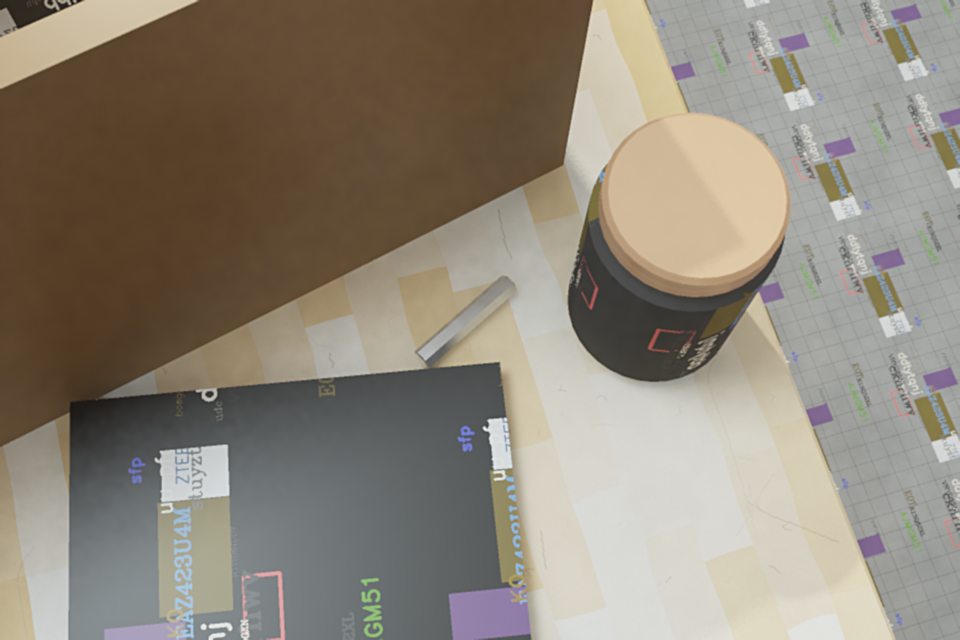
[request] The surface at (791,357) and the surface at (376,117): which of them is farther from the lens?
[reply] The surface at (791,357)
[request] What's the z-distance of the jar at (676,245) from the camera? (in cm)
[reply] Roughly 40.8 centimeters
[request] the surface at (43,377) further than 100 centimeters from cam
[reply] Nope
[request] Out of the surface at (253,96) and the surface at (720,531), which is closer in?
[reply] The surface at (253,96)
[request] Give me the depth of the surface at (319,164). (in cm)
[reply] Roughly 42.5 centimeters
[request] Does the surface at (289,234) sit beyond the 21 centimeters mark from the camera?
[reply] Yep
